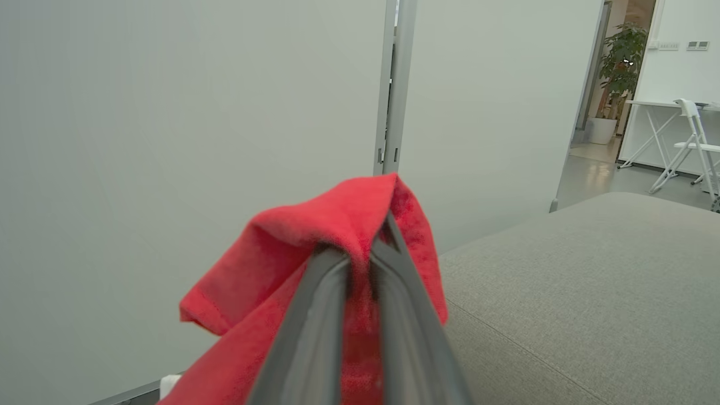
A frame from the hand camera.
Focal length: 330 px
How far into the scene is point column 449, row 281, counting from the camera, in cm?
55.1
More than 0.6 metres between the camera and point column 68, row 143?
No
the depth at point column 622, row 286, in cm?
51.3
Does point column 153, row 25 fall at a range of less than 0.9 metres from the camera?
Yes
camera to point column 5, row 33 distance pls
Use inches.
13.6
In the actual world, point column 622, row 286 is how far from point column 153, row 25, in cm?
81.0
